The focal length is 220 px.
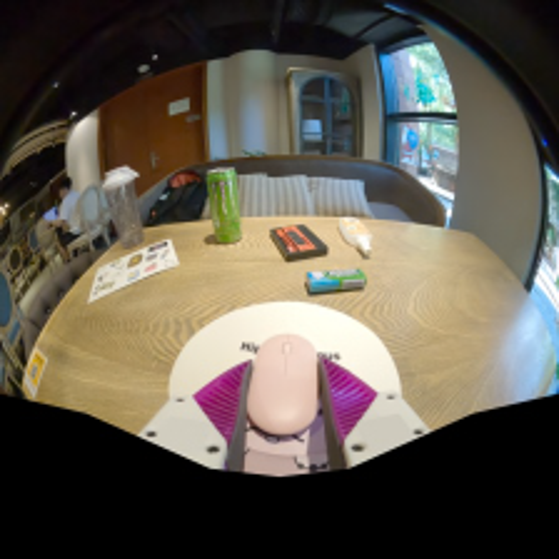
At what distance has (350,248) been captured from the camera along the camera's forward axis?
1.313 ft

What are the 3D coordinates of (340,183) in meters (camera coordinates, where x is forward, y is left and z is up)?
(1.202, -0.368, 0.581)

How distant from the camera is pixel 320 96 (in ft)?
5.792

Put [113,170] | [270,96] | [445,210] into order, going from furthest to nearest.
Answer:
1. [270,96]
2. [445,210]
3. [113,170]

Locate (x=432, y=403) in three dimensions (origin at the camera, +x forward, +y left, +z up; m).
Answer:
(0.146, -0.152, -0.123)

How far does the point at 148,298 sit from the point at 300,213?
3.082 feet

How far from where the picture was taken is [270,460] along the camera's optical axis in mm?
118

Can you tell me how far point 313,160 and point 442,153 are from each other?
1.096 m

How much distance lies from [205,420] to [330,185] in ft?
4.325

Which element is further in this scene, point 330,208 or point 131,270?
point 330,208

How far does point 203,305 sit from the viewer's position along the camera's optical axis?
11.17 inches

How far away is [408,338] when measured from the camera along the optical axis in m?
0.220

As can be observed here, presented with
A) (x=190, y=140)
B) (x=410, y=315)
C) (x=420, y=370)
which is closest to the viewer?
(x=420, y=370)

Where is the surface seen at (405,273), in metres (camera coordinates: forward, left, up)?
(0.329, -0.214, 0.010)

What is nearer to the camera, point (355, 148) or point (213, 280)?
point (213, 280)

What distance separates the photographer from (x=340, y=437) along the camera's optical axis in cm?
6.7

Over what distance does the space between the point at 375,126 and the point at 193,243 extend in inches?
94.81

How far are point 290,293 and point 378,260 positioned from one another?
0.181 metres

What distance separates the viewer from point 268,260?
0.370 m

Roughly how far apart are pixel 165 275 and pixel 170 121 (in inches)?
124.26

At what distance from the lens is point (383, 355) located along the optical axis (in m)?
0.202

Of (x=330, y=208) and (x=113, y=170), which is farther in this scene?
(x=330, y=208)

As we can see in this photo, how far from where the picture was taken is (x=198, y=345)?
224 millimetres
